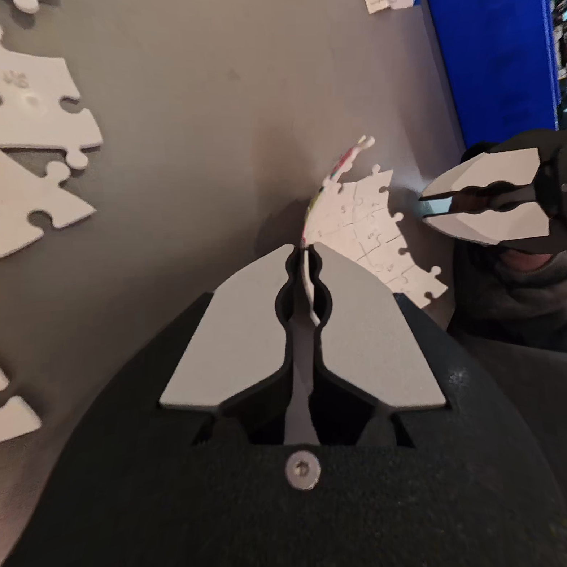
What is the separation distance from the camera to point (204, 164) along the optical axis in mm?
129

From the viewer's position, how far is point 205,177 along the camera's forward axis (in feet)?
0.424

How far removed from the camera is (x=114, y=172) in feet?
0.351

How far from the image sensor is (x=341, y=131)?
0.198 metres

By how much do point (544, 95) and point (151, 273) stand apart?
45.2 centimetres

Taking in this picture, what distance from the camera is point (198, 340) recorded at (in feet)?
0.267

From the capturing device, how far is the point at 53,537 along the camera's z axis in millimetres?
50

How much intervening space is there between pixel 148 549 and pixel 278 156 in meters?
0.157

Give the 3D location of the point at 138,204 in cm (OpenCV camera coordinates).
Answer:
(-5.3, -3.1, 11.2)

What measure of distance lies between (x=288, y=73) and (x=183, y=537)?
7.89 inches

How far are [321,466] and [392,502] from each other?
0.039 ft

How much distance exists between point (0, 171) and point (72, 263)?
3.0 centimetres

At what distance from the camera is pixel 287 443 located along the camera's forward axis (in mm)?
158

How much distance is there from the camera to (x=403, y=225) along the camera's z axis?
255mm

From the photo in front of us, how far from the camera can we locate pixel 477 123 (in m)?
0.365

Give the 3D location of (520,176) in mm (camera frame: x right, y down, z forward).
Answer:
(174, -80, 194)

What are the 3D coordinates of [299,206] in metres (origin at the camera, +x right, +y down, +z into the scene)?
(0.010, -0.047, 0.168)
